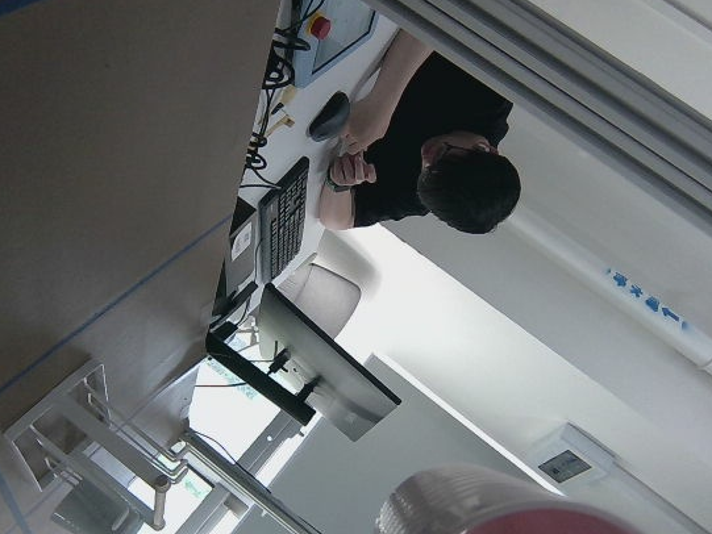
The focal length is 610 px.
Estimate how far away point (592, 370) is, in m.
2.330
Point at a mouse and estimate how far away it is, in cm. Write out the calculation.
Location: (332, 117)
Endpoints: (314, 140), (348, 98)
Size in the image = √((348 − 314)² + (140 − 98)²) = 54 px
True size ≈ 10.2 cm
Depth = focal length × true size / size in the image = 610 × 10.2 / 54 = 115.2 cm
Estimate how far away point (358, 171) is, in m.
1.352
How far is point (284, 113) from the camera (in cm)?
101.8
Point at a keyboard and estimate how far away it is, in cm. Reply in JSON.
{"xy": [282, 204], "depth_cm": 126.0}
